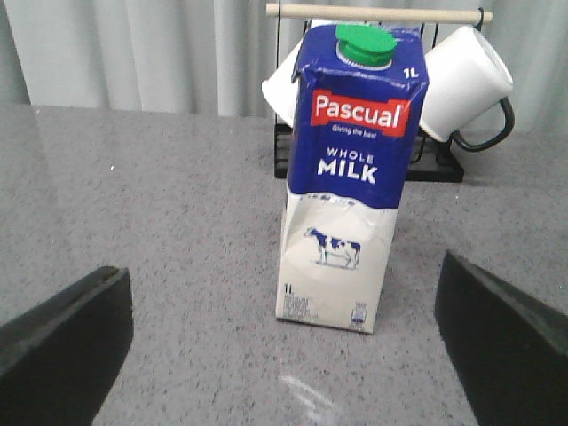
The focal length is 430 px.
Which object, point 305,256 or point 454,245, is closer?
point 305,256

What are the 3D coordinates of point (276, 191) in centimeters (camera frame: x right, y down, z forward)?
(-0.9, -0.2, 49.3)

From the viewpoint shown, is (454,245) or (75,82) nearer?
(454,245)

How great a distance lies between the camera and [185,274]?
1.225 ft

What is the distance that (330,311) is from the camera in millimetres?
316

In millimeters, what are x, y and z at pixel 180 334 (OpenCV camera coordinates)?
(-76, 103, 320)

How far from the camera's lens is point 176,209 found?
17.97 inches

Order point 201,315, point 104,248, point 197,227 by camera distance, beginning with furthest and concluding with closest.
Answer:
1. point 197,227
2. point 104,248
3. point 201,315

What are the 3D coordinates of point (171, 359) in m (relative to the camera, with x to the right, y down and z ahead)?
(-0.078, 0.115, 0.302)

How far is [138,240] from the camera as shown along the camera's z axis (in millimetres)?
409

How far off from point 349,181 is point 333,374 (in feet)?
0.438

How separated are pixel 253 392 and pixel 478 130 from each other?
1.762ft

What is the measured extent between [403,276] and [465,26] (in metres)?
0.267

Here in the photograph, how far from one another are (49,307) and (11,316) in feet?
1.023

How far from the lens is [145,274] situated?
372 millimetres

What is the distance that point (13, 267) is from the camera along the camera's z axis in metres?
0.374

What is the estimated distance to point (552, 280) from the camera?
384mm

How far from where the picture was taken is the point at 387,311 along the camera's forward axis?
0.345m

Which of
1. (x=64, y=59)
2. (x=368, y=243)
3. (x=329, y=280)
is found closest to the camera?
(x=368, y=243)

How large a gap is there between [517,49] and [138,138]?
1.817 ft

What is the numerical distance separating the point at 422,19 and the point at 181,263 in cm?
36.2

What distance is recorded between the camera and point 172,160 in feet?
1.791

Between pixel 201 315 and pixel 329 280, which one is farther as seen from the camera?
pixel 201 315
